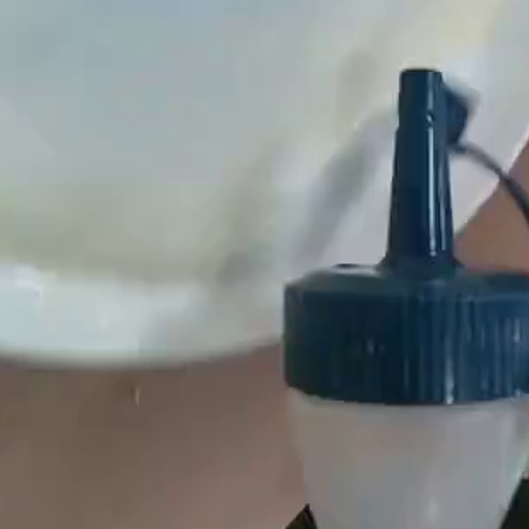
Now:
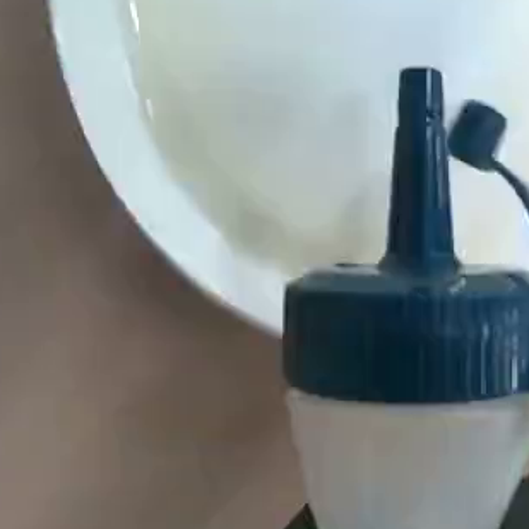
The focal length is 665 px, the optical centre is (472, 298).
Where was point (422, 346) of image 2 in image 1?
moved
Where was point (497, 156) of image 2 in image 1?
moved
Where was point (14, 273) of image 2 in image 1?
out of view
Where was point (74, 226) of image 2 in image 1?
out of view
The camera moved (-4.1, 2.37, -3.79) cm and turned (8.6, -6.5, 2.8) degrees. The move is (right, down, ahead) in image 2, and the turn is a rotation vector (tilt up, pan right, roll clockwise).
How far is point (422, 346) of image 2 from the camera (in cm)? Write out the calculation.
In image 1: it moved, so can't triangulate
Depth: about 10.2 cm
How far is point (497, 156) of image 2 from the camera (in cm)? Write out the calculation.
In image 1: it moved, so can't triangulate
Depth: about 20.5 cm
